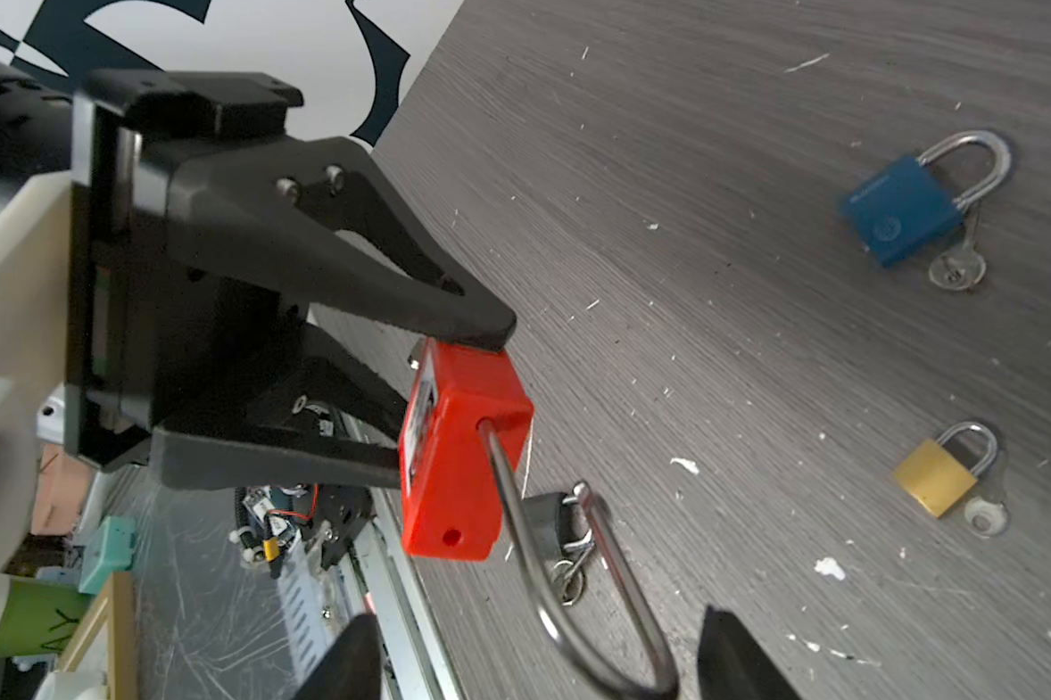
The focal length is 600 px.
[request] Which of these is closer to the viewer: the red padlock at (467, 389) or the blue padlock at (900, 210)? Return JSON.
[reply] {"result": "red padlock"}
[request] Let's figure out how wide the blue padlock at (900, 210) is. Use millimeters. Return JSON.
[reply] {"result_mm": 35}
